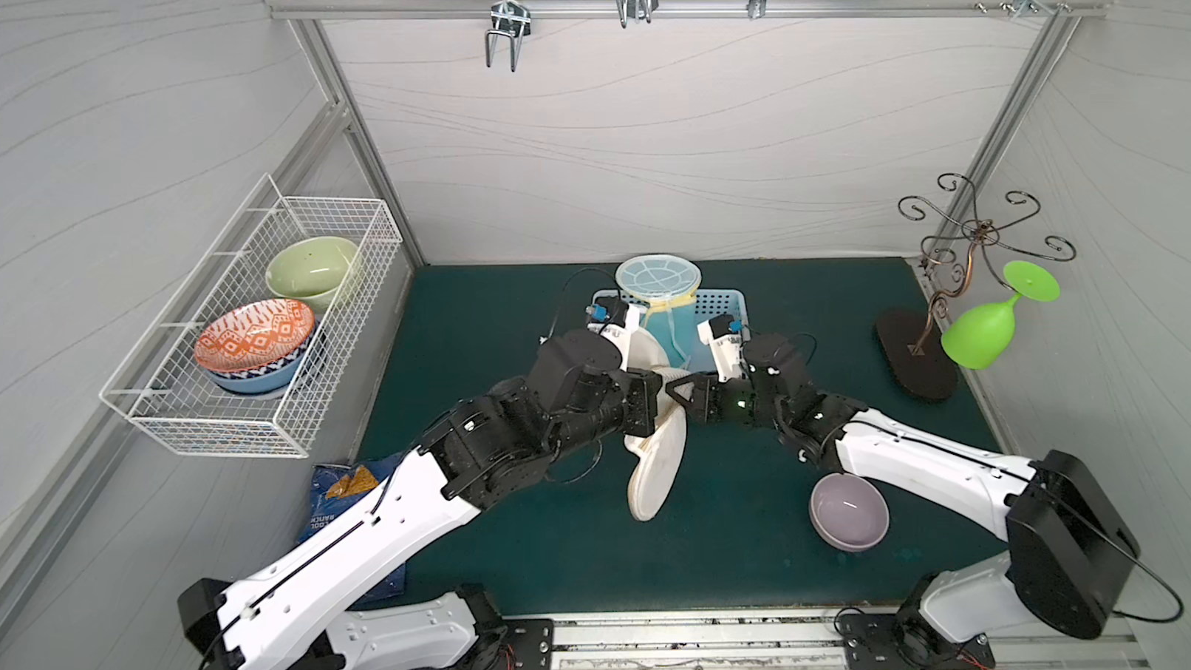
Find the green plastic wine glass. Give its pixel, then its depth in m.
(980, 334), 0.815 m
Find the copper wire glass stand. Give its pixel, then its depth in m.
(918, 351), 1.056 m
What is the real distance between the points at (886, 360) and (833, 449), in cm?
51.9
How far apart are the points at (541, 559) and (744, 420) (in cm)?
40.3
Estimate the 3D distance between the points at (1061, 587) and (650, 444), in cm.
41.2
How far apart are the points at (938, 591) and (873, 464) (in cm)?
20.6
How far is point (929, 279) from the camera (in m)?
1.244
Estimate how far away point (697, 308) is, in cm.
109.3
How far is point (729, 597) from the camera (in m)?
0.794
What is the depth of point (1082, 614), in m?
0.426
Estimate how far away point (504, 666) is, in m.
0.722
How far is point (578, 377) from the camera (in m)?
0.458
